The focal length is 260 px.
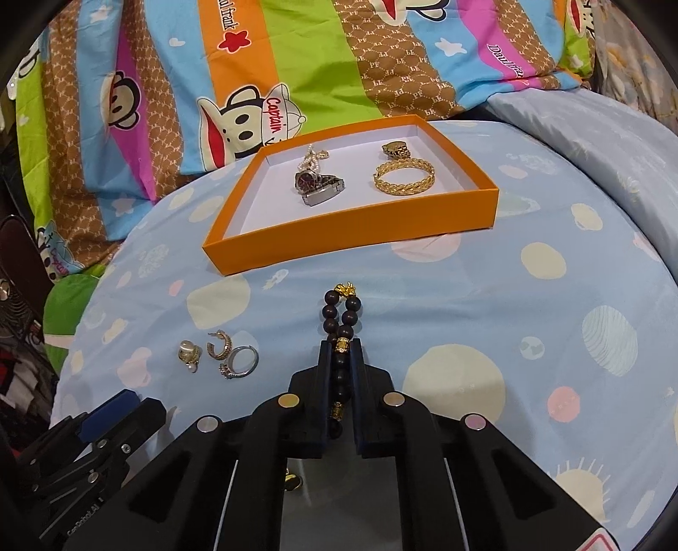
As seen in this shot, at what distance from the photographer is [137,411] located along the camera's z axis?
0.322 ft

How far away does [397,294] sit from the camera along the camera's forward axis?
0.144 meters

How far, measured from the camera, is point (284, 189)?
26.0 cm

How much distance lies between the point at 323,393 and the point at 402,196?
0.571 feet

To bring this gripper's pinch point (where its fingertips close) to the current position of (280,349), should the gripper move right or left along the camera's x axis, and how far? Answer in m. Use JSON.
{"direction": "left", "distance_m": 0.034}

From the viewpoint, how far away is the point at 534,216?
0.157 m

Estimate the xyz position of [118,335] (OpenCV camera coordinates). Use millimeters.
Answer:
(-216, 49, 185)

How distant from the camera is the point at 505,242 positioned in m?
0.149

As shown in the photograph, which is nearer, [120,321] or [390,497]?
[390,497]

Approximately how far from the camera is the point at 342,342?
124 mm

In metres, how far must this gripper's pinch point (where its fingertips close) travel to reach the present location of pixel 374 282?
0.049

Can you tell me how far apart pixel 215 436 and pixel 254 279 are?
13.1 centimetres

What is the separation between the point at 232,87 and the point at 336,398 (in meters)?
0.542

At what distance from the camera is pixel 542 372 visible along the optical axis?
9.3cm

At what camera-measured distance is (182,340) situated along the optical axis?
0.504 ft

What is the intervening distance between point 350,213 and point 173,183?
510 mm

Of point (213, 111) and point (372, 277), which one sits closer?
point (372, 277)

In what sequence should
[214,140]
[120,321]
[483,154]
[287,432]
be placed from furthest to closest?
[214,140] → [483,154] → [120,321] → [287,432]

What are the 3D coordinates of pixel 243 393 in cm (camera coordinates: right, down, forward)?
(-5.2, 5.9, 12.7)

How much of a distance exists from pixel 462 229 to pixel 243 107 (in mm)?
456

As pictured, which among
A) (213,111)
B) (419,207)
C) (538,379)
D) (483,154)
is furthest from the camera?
(213,111)

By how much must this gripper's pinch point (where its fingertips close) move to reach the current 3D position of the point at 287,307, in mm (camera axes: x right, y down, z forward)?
(-33, -23, 28)

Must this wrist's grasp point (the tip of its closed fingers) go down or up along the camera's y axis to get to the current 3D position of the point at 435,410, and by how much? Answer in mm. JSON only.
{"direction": "down", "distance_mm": 18}

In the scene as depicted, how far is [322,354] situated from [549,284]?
0.136 m

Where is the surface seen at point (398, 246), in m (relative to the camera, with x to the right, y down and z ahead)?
(0.038, -0.025, 0.167)

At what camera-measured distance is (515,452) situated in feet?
0.160
